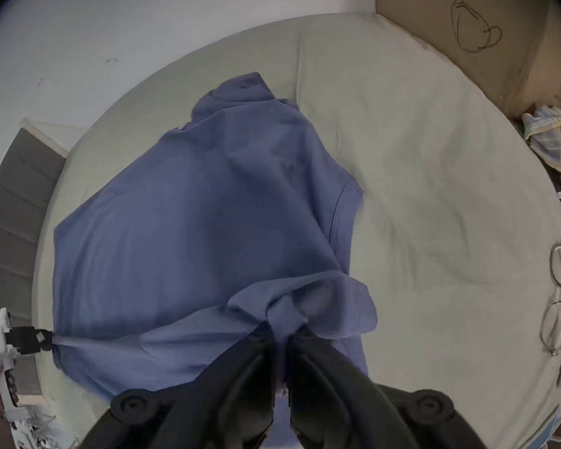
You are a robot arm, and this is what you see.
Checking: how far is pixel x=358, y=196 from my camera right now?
Depth: 0.169m.

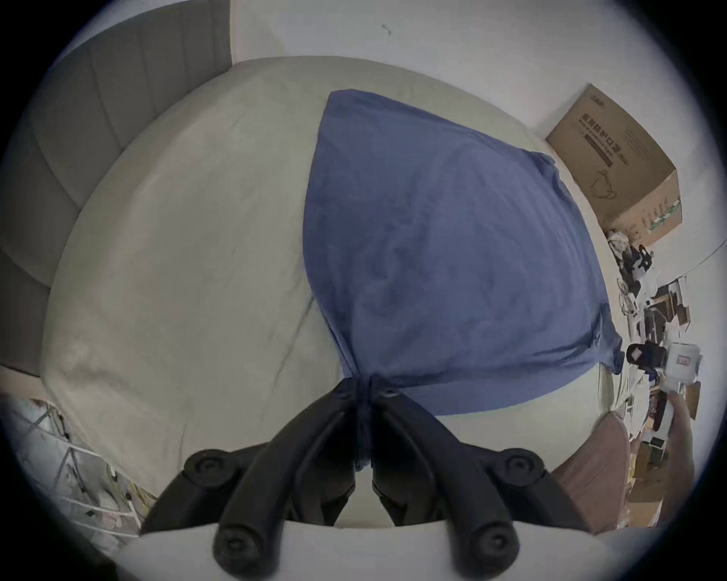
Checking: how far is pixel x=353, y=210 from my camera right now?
Depth: 0.209m.

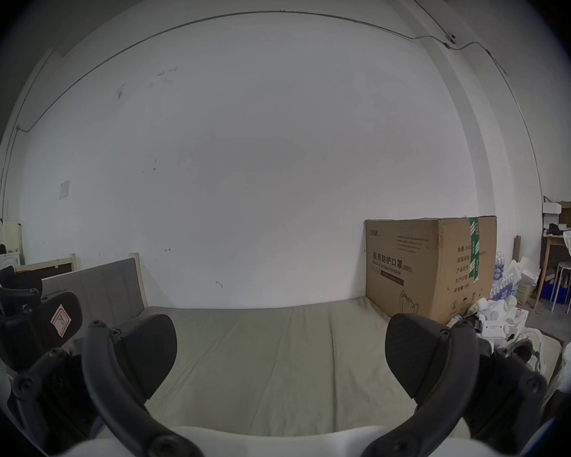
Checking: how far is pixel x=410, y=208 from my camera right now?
Depth: 1.120m.

